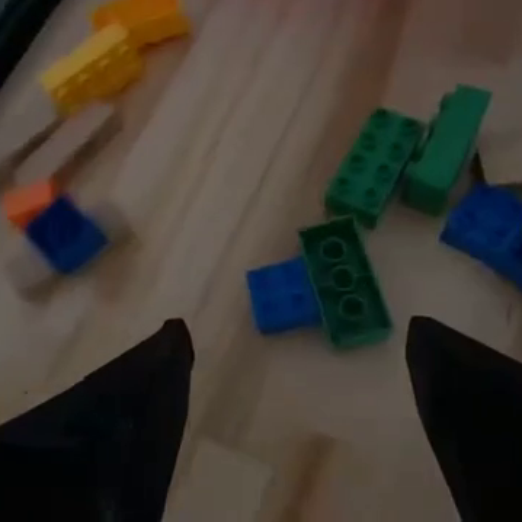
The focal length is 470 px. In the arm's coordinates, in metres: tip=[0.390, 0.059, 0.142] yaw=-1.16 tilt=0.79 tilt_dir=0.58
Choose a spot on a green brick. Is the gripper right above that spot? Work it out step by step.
Green brick: at (355, 316)
Spot straight below the gripper: (330, 416)
Error right in the picture ~ 0.015 m
Error up in the picture ~ 0.045 m
Picture right, in the arm's axes = (cos(yaw), sin(yaw)) = (cos(-1.16), sin(-1.16)) = (0.399, -0.917)
Picture up, in the arm's axes = (-sin(yaw), cos(yaw)) = (0.917, 0.399)
Move = error right * picture right + error up * picture up = 0.015 * (0.399, -0.917) + 0.045 * (0.917, 0.399) = (0.047, 0.004) m
Goal = tip + move = (0.390, 0.059) + (0.047, 0.004) = (0.437, 0.063) m
Length of the move = sqrt(0.047**2 + 0.004**2) = 0.047 m
Lined up (within 0.02 m)? 0.047 >= 0.02, so no
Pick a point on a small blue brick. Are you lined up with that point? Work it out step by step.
Small blue brick: at (284, 304)
Spot straight below the gripper: (330, 416)
Error right in the picture ~ -0.020 m
Error up in the picture ~ 0.052 m
Picture right, in the arm's axes = (cos(yaw), sin(yaw)) = (cos(-1.16), sin(-1.16)) = (0.399, -0.917)
Picture up, in the arm's axes = (-sin(yaw), cos(yaw)) = (0.917, 0.399)
Move = error right * picture right + error up * picture up = -0.020 * (0.399, -0.917) + 0.052 * (0.917, 0.399) = (0.040, 0.039) m
Goal = tip + move = (0.390, 0.059) + (0.040, 0.039) = (0.430, 0.098) m
Length of the move = sqrt(0.040**2 + 0.039**2) = 0.056 m
Lined up (within 0.02 m)? 0.056 >= 0.02, so no
